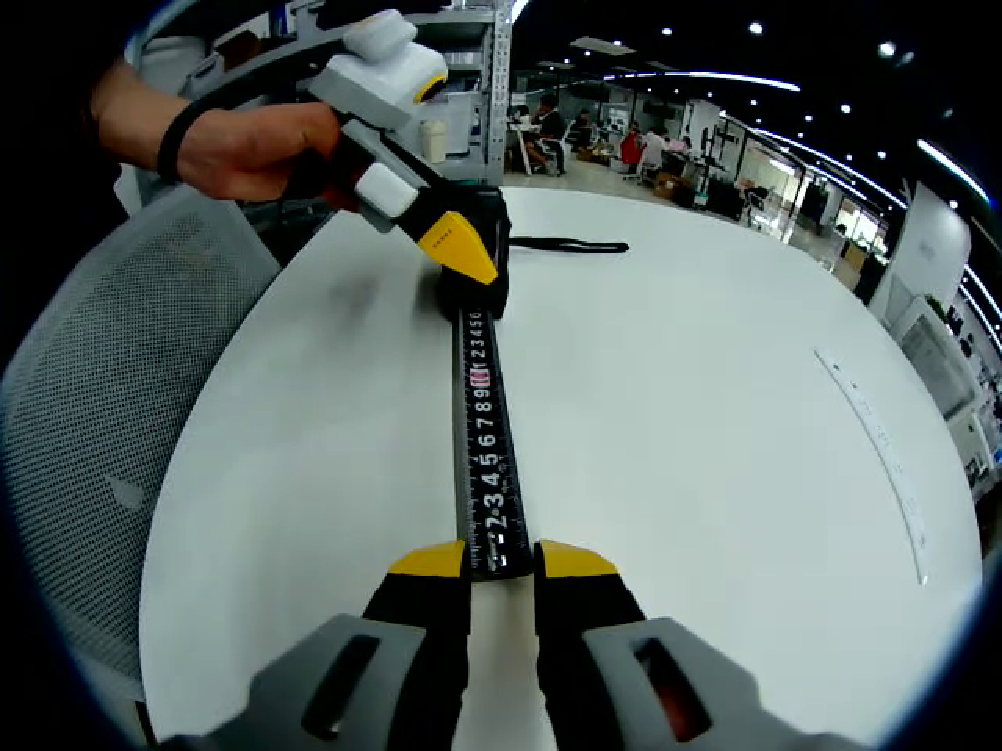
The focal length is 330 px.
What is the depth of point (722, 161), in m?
3.650
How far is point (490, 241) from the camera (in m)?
0.209
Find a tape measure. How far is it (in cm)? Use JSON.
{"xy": [489, 493], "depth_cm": 12.8}
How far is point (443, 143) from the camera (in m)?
0.868
